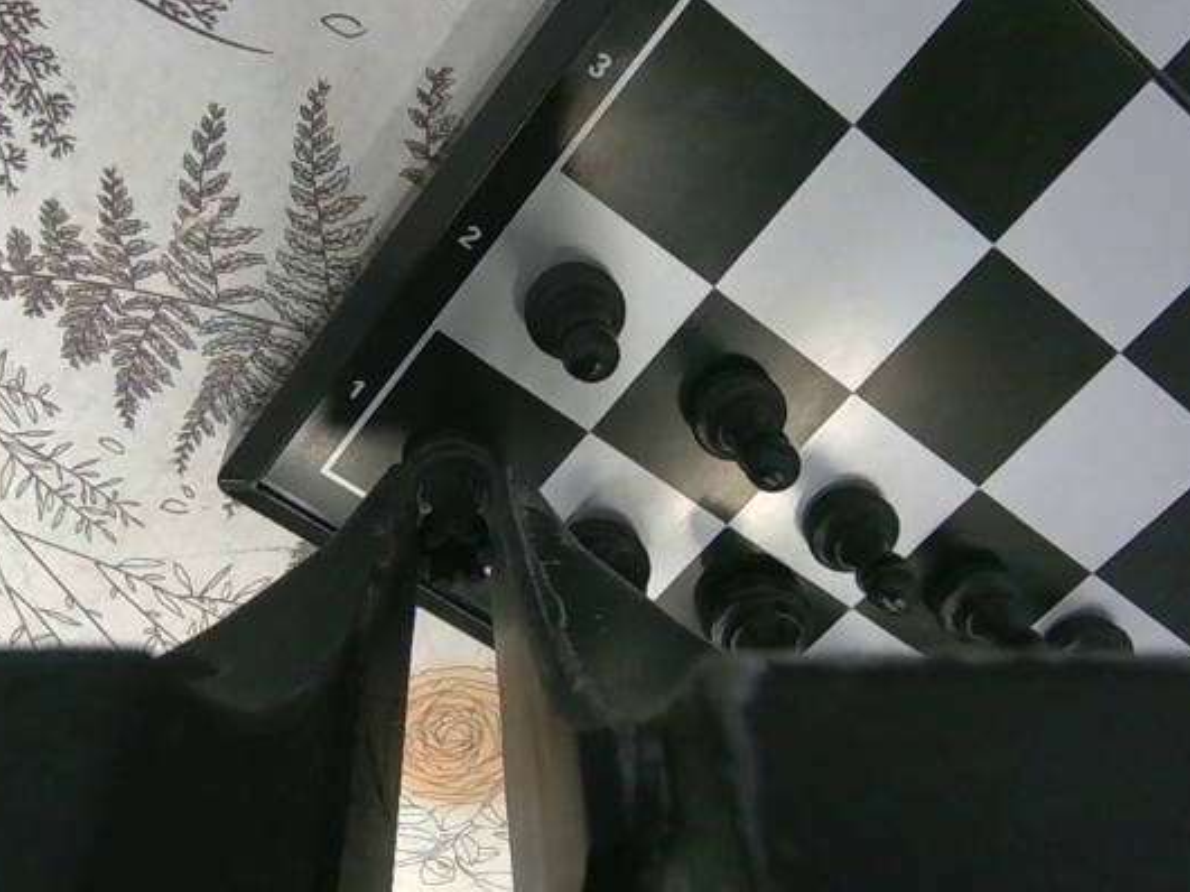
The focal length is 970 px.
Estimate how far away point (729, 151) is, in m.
0.15
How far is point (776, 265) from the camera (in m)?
0.15
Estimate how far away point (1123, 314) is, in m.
0.16
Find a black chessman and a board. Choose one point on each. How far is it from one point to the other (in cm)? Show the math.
Black chessman: at (733, 404), depth ≈ 15.4 cm
Board: at (944, 106), depth ≈ 14.4 cm
Difference in the image plane ≈ 5.3 cm
Depth difference = 15.4 - 14.4 = 1.0 cm
Straight-line distance = sqrt(difference in the image plane^2 + depth difference^2) = sqrt(5.3^2 + 1.0^2) = 5.4 cm
